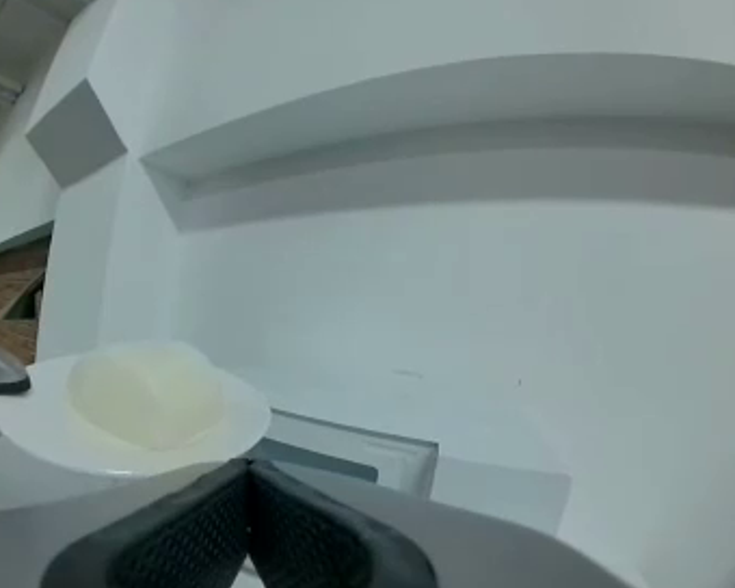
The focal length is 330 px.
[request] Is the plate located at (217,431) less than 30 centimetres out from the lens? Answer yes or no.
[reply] Yes
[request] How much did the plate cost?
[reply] The photo can't show what the plate cost, so I can't tell.
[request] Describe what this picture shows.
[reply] A dark gripper is in front of a white plate holding a pale, cream-coloured item, with a white wall that has a long recessed ledge behind it.
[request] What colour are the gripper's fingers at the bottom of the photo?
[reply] Black or dark grey
